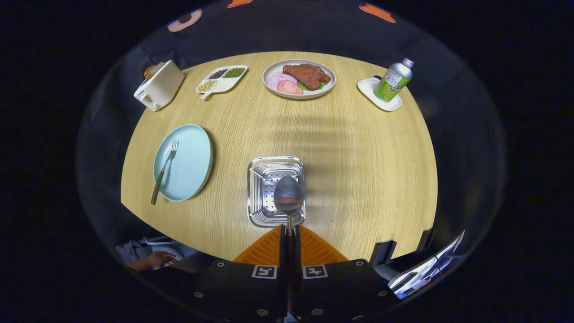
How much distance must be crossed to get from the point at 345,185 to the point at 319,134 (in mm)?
138

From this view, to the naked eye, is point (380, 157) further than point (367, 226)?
Yes

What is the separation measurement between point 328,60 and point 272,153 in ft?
1.522

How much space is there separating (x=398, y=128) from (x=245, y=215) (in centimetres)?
46.2

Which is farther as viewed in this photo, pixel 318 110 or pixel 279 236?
pixel 318 110

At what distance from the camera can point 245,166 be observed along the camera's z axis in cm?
30.2

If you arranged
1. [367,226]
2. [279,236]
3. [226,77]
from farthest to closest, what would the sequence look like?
[226,77] > [367,226] > [279,236]

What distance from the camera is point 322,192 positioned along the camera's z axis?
0.284 meters

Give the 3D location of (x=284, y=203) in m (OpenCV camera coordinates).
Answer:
(-0.007, 0.043, 0.146)

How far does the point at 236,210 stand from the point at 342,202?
0.221 metres

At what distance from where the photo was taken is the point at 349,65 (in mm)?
382

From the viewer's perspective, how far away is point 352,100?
0.337 metres

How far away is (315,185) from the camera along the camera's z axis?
0.945 feet

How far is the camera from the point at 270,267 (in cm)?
6.4

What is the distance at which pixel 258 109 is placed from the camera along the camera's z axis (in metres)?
0.336

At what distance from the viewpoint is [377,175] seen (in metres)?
0.289

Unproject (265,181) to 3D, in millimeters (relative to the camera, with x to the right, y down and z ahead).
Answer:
(-49, 32, 282)
